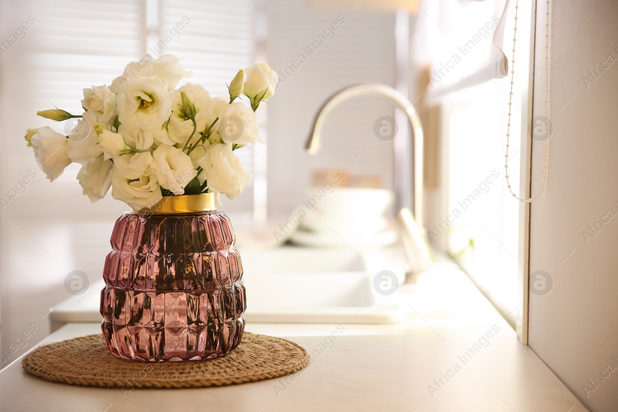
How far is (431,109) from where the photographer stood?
194cm

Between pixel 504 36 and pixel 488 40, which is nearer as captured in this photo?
pixel 504 36

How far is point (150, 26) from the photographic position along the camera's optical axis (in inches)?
95.8

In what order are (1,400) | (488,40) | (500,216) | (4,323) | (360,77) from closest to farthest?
(1,400) < (488,40) < (500,216) < (4,323) < (360,77)

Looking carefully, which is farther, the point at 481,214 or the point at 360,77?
the point at 360,77

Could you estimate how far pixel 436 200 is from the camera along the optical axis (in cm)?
187

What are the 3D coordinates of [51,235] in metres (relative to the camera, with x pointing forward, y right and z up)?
(2.32, -1.15, -0.13)

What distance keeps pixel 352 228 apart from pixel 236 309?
100 centimetres

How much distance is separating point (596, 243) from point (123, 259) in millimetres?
568

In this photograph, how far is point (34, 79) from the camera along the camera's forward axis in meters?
2.31

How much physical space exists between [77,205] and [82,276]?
325mm

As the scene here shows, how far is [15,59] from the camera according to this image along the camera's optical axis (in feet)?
7.52

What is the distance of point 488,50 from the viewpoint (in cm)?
106

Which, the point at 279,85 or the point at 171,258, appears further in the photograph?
the point at 279,85

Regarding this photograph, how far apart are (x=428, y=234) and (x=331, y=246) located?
422 millimetres

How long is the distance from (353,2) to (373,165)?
3.70 ft

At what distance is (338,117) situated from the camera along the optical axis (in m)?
2.67

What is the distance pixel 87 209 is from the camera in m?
2.38

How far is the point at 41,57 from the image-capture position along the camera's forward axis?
232 cm

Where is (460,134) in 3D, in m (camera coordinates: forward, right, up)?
(1.72, 0.51, 0.24)

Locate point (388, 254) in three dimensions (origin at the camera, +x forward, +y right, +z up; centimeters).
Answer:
(158, 24, -15)

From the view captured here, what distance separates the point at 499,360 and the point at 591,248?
232 millimetres

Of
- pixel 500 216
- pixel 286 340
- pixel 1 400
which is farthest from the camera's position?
pixel 500 216
